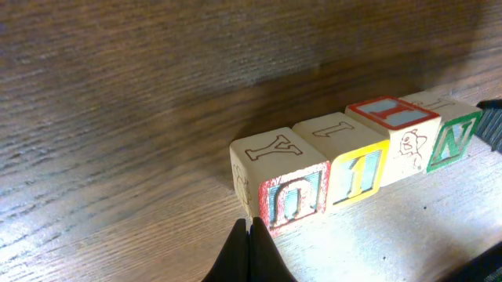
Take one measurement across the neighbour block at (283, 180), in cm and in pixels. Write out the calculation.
Real size ≈ 4.0 cm
Opposite edges: (270, 131), (295, 225)
Size in the image = sqrt((295 - 270)^2 + (225 - 131)^2) = 97 px
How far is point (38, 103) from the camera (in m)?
0.08
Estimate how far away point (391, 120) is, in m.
0.11
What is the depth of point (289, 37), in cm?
9.9
